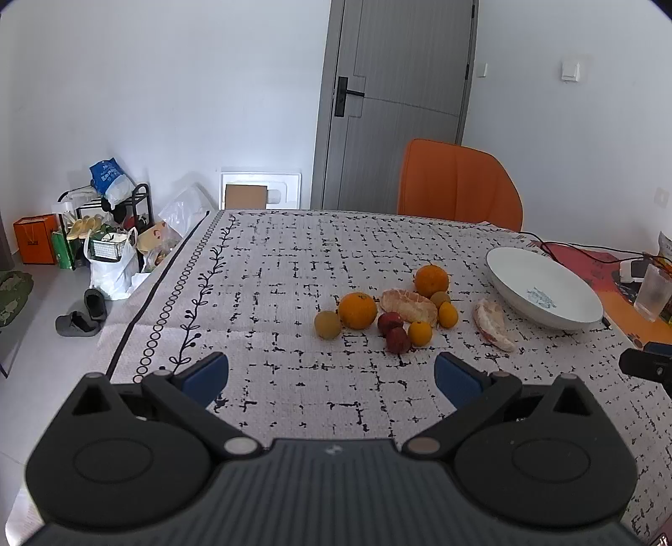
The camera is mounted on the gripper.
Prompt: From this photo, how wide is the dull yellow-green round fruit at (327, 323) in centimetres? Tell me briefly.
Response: Somewhere near 2.6 centimeters.

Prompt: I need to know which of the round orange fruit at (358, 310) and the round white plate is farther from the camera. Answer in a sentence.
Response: It would be the round white plate.

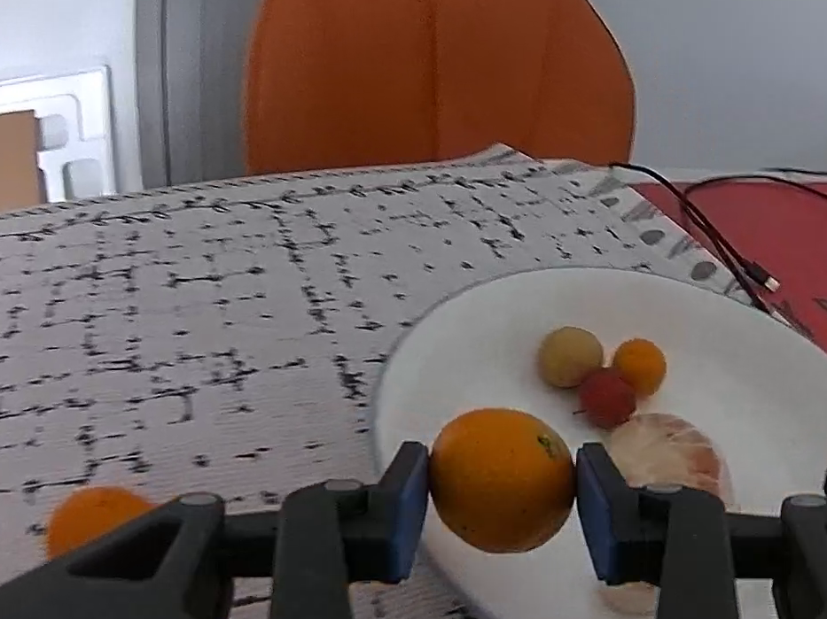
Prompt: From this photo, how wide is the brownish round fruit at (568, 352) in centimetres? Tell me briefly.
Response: Somewhere near 2.8 centimeters.

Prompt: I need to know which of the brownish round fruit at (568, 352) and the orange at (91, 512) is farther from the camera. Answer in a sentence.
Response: It would be the brownish round fruit.

